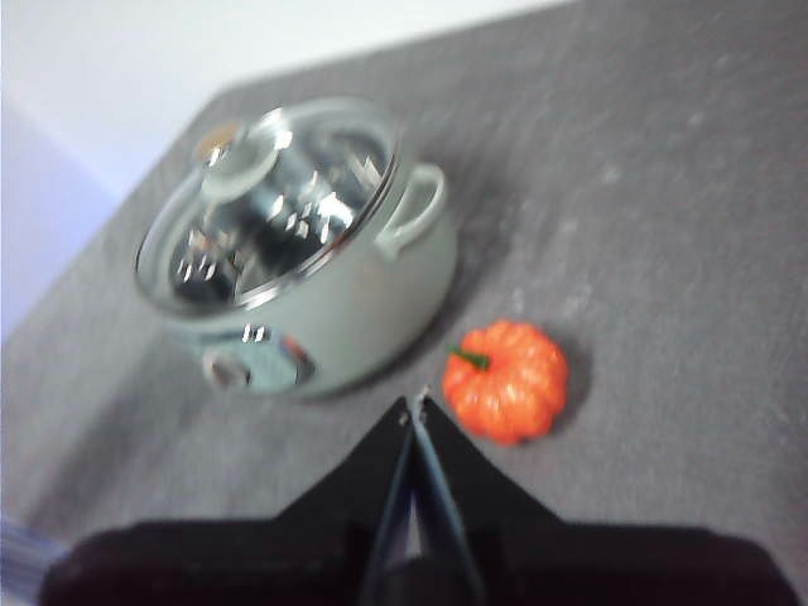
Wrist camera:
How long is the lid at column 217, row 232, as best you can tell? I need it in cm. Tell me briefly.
22.6 cm.

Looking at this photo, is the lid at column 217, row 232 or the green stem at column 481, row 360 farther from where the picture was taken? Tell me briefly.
The lid is more distant.

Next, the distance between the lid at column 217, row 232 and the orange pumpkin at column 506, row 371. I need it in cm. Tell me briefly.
Estimated: 32.4 cm.

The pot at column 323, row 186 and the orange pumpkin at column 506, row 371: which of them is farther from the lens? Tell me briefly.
Probably the pot.

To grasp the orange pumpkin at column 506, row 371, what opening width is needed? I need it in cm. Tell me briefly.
Close to 7.9 cm.

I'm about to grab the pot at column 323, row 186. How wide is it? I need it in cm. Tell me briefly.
I'd say 21.6 cm.

